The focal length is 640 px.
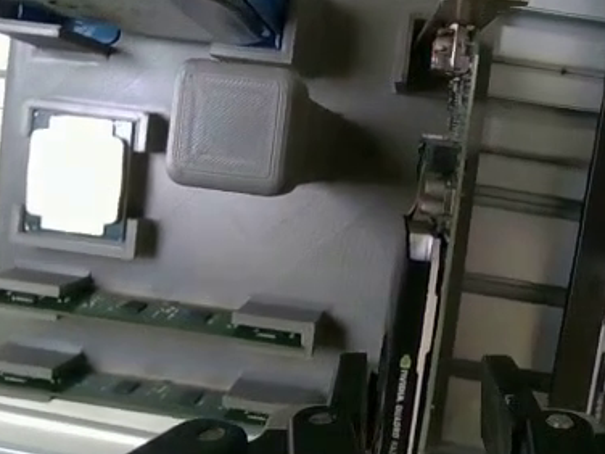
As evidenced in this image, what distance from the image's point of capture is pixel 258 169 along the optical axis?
14.2cm

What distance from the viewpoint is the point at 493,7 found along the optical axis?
0.161 m

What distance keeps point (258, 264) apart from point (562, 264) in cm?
13.7

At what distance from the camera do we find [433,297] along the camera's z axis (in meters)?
0.204

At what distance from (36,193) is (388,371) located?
0.585 feet

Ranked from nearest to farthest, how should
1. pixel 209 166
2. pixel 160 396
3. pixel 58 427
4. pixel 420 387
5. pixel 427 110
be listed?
pixel 209 166 → pixel 420 387 → pixel 427 110 → pixel 160 396 → pixel 58 427

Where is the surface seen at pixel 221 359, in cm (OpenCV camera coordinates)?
(-3.6, 6.0, 29.6)

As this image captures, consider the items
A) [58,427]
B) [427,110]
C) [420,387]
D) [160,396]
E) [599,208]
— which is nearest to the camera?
[420,387]

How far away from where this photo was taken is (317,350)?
0.286 m

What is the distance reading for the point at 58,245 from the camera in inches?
11.67

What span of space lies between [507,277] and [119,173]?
0.582 ft

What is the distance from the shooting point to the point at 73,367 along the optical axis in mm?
303

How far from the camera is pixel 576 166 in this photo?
10.59 inches

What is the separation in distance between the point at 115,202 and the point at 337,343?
0.116m

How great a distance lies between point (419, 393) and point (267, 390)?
0.094 metres

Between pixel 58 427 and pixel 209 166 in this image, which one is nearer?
pixel 209 166

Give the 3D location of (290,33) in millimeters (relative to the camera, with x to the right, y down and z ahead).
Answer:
(-4, -74, 240)

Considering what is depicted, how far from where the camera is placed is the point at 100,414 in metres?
0.316

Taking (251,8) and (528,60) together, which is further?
(528,60)

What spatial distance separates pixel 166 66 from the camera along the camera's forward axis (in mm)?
290

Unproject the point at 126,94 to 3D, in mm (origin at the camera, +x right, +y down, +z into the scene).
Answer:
(-79, -60, 295)

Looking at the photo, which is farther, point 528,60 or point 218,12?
point 528,60

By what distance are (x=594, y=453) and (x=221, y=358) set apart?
0.219 m
